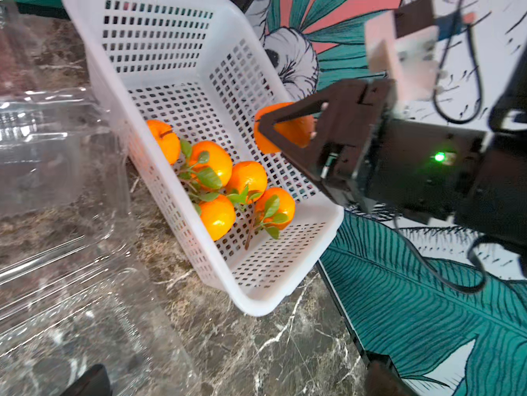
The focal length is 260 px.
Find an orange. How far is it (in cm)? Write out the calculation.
Pixel: (217, 211)
Opposite edges: (211, 200), (227, 231)
Span in the image = √((227 − 211)² + (231 − 200)²) = 35 px
Real span ≈ 4.0 cm
Distance = focal length × real span / span in the image = 260 × 4.0 / 35 = 29.7 cm
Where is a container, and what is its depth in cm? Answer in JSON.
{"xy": [180, 67], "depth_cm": 40.5}
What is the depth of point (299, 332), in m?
0.425
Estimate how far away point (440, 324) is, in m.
0.464
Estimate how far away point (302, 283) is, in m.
0.463
